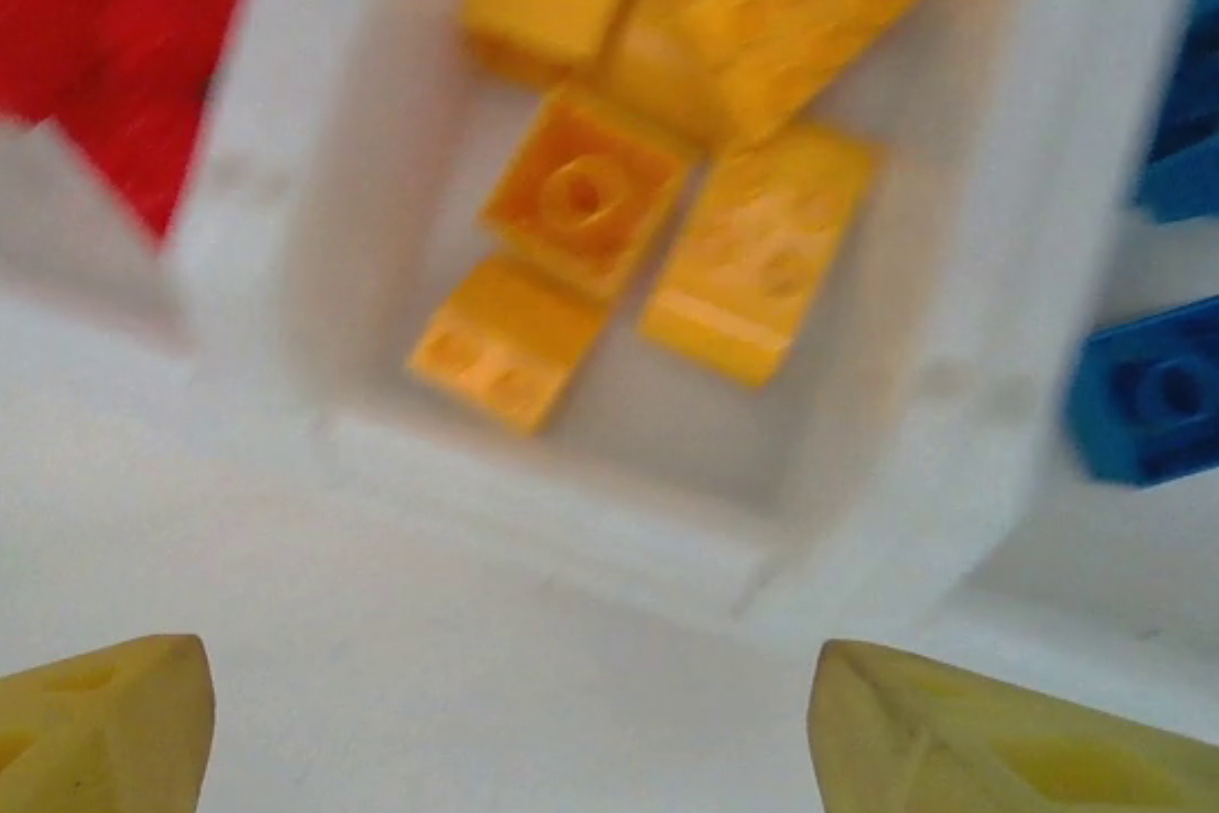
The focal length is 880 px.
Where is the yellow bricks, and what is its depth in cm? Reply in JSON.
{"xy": [684, 166], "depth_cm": 17.0}
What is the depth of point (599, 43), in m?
0.187
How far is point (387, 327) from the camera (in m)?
0.207
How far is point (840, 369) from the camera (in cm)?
18.2
